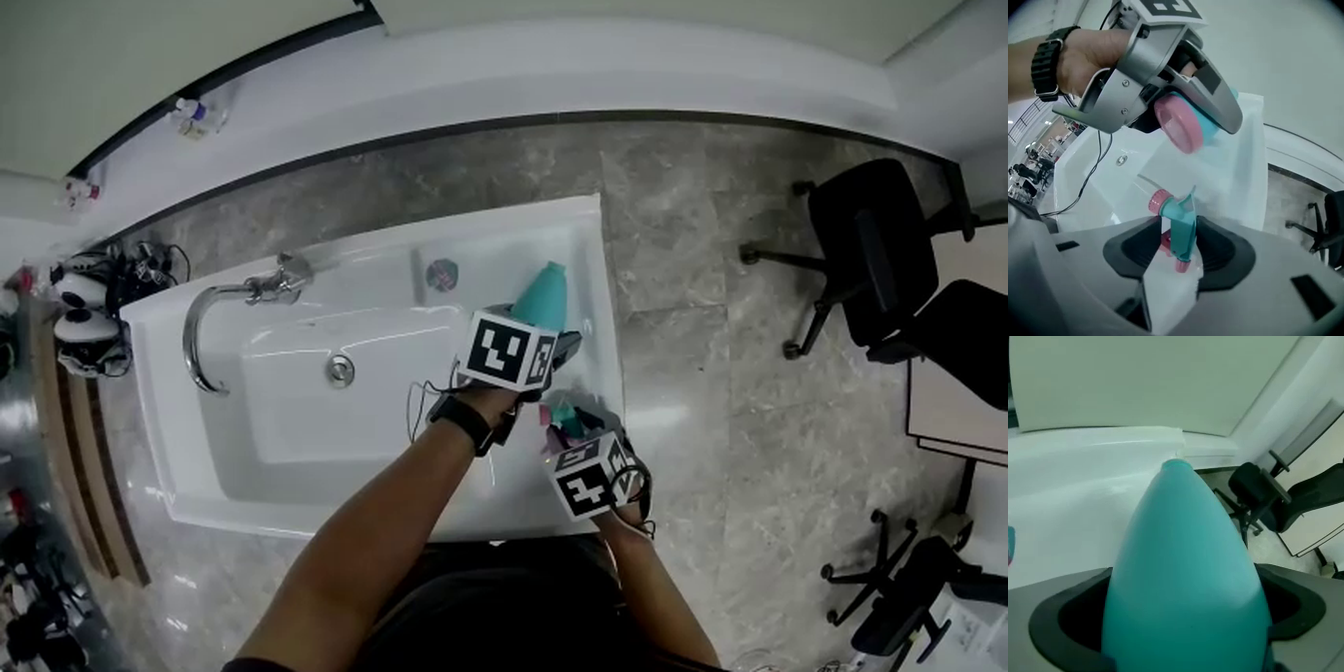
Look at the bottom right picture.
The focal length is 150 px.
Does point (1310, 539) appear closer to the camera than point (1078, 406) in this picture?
No

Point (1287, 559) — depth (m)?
1.45

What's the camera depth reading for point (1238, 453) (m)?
1.55

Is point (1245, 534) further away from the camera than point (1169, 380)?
Yes

